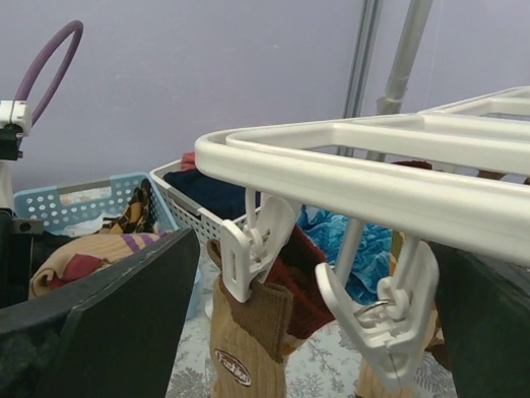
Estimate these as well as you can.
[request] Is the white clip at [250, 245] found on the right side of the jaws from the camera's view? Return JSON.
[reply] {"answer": false}
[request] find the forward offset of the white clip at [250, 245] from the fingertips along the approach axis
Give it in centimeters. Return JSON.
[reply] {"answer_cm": 1.0}
